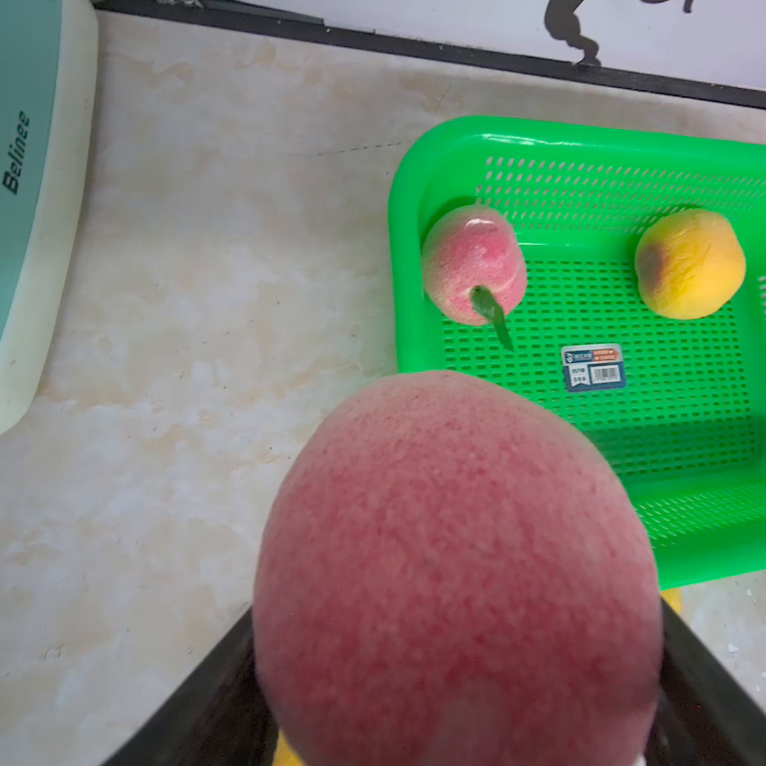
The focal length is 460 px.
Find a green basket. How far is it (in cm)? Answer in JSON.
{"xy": [760, 434], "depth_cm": 39.0}
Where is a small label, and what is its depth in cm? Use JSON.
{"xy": [593, 362], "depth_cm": 35.7}
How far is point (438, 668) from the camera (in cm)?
6.2
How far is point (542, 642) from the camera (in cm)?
6.4
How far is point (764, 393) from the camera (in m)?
0.40
